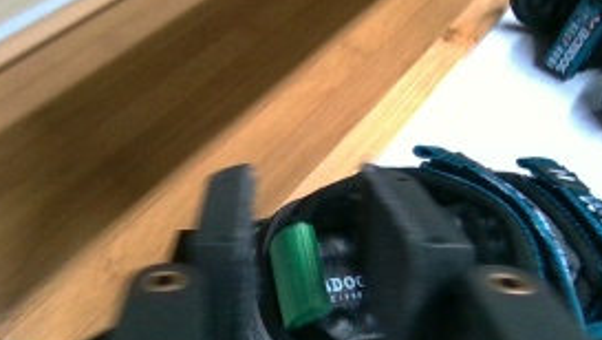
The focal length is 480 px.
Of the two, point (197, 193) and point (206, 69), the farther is point (206, 69).
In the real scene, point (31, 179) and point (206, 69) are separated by 115 millimetres, point to point.
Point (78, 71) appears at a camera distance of 277 millimetres.
